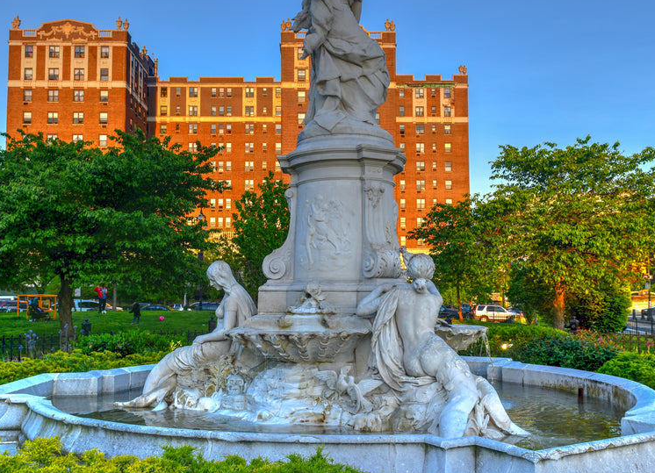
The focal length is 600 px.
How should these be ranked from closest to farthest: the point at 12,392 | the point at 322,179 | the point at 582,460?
the point at 582,460, the point at 12,392, the point at 322,179

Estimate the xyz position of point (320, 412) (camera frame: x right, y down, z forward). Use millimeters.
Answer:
(-80, 2143, 7372)

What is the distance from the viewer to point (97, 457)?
15.2 ft

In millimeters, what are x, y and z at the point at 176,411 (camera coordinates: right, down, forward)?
(-1983, 2300, 7955)

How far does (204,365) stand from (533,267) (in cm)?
1877

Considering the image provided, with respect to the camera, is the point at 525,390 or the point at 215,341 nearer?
the point at 215,341

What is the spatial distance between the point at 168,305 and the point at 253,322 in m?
54.8

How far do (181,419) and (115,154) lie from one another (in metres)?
13.5

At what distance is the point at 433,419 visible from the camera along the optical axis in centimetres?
641

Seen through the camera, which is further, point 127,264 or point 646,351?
point 127,264

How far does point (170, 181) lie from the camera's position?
64.3ft

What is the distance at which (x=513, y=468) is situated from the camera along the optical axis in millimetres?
4839

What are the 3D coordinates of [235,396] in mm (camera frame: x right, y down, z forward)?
(-1244, 2165, 8183)

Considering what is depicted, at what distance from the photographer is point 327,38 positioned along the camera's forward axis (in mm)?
9816

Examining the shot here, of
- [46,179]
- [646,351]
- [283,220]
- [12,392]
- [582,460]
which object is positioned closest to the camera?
[582,460]

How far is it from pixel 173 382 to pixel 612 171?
22.6 metres

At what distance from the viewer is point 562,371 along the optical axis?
985 cm

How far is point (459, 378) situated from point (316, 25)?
6.14m

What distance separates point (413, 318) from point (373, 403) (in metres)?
1.11

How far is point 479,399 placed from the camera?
621 cm

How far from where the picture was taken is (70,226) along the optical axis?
1785 cm

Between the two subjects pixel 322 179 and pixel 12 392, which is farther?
pixel 322 179

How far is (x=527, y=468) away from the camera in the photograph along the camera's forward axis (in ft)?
15.5
